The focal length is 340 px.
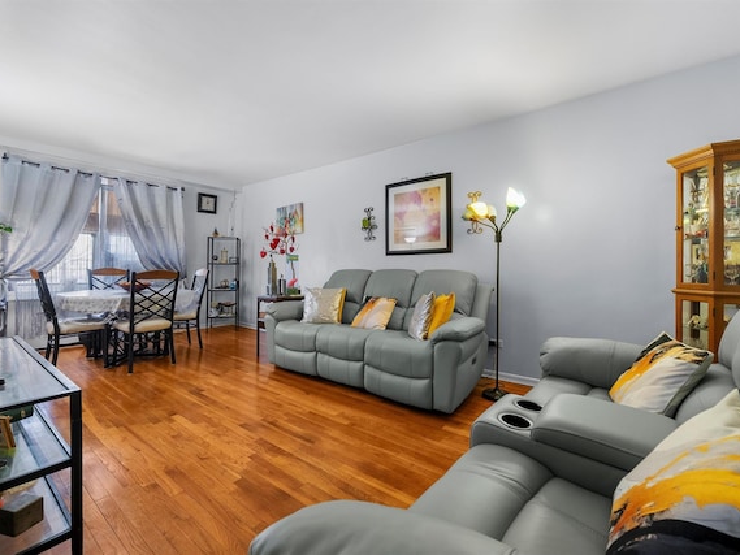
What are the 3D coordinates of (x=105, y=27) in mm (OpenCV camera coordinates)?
(-1553, -1470, 2034)

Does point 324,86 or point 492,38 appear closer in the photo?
point 492,38

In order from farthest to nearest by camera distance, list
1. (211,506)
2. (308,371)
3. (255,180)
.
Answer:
(255,180), (308,371), (211,506)

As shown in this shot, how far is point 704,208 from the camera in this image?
2.11 m

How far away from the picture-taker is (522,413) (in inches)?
50.3

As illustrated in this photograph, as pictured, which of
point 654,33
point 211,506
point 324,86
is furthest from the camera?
point 324,86

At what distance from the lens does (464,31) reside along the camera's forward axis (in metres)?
2.03

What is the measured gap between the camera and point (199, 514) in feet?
4.82

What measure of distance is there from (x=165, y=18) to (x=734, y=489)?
2.86 meters

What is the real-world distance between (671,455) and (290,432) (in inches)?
78.2

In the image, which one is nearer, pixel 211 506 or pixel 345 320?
pixel 211 506

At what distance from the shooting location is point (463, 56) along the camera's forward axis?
7.41 ft

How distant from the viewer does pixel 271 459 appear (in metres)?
1.88

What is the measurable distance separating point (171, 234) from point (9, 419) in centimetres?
452

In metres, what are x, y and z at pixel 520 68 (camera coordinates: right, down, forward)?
(1.06, -1.47, 2.39)

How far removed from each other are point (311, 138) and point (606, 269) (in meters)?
3.10

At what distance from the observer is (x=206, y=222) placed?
587cm

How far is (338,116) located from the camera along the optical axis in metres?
3.20

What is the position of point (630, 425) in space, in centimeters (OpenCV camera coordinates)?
(73, 42, 95)

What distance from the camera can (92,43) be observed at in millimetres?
2181

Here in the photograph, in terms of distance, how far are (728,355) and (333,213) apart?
399cm

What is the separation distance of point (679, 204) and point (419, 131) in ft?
7.42

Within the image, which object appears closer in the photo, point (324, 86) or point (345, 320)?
point (324, 86)
